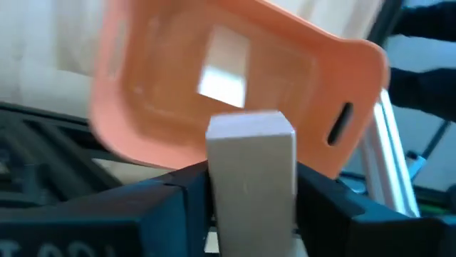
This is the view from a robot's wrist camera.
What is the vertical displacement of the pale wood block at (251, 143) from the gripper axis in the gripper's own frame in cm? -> up 2.5 cm
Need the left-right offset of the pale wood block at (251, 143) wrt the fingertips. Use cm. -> left 0.3 cm
